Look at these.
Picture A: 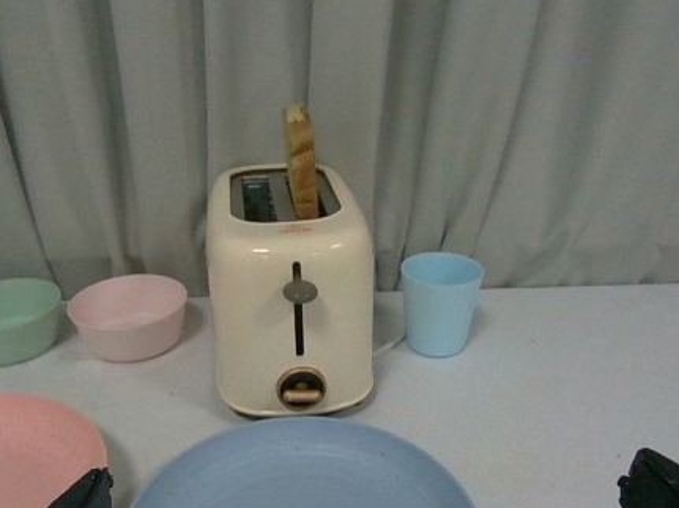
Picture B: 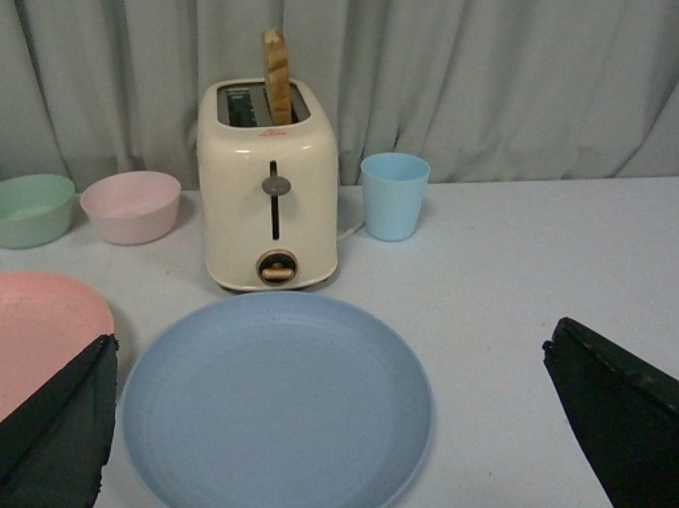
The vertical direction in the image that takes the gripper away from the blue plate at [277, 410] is up.
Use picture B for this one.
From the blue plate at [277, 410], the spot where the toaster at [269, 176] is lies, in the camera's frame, 6mm left, 181mm up and 61mm forward.
